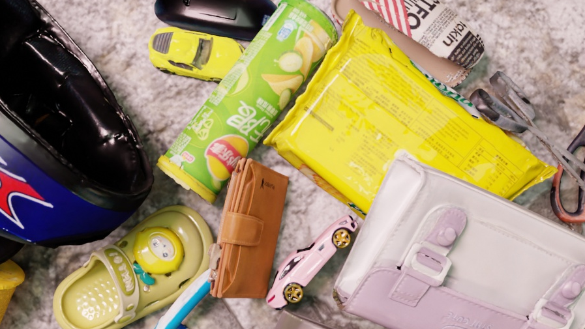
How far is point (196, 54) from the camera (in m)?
0.616
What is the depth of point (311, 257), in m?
0.585
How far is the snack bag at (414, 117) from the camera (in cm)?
58.0
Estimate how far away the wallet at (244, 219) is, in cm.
58.5
